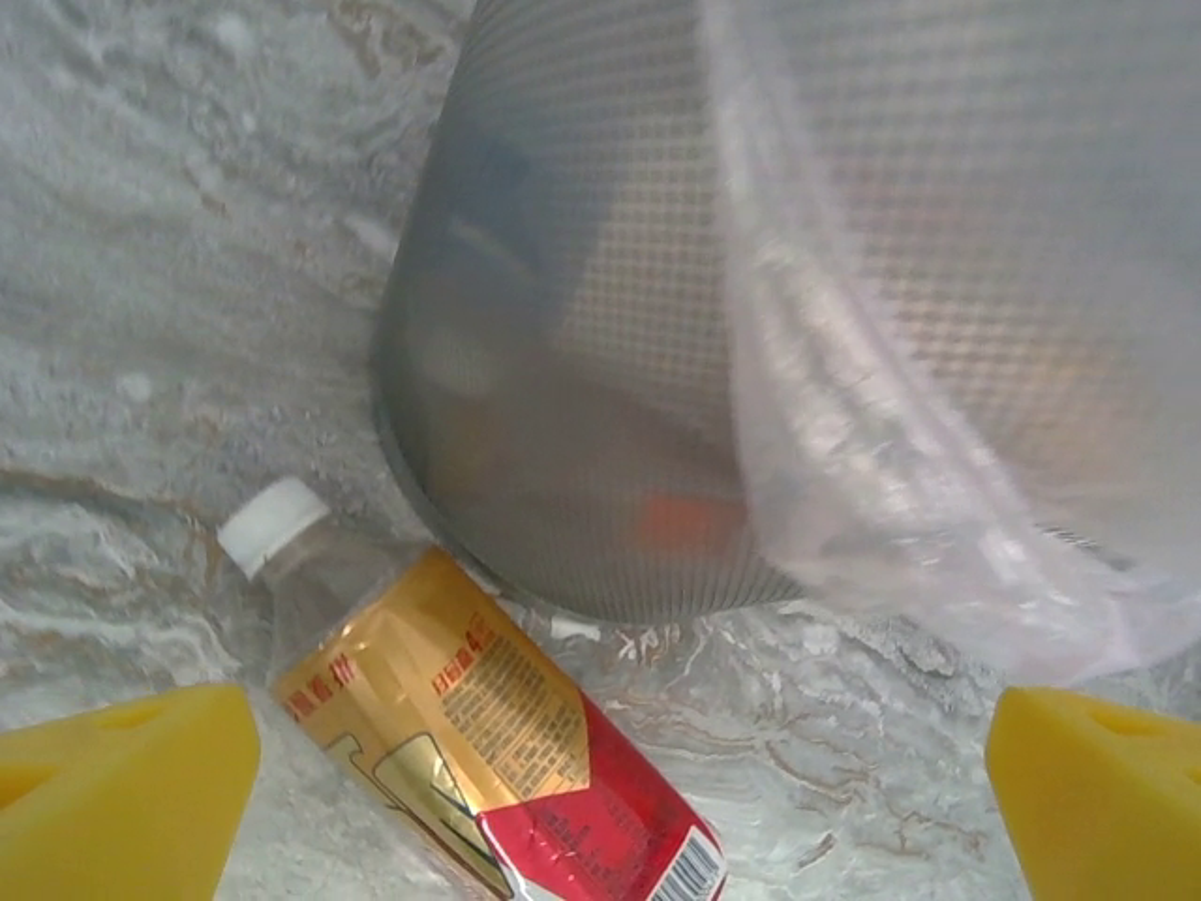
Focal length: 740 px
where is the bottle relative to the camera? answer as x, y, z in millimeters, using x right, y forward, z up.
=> (-56, 199, -58)
